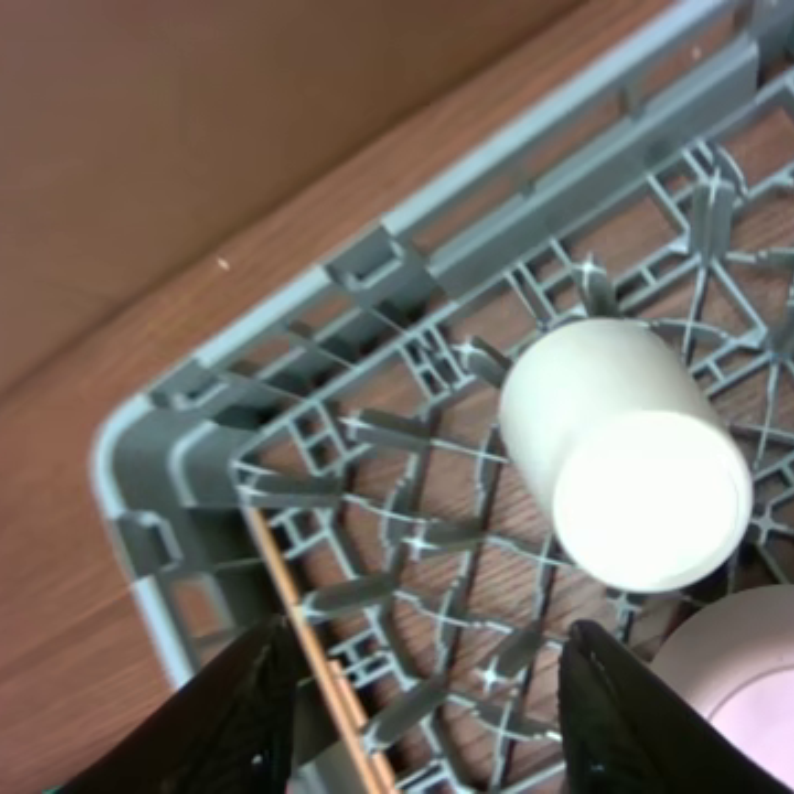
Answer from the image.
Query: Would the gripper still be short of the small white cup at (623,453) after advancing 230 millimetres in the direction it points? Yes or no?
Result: no
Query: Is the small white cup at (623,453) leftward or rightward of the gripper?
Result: right
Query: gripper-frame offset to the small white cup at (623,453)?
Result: 54 millimetres right; 25 millimetres down; 100 millimetres forward
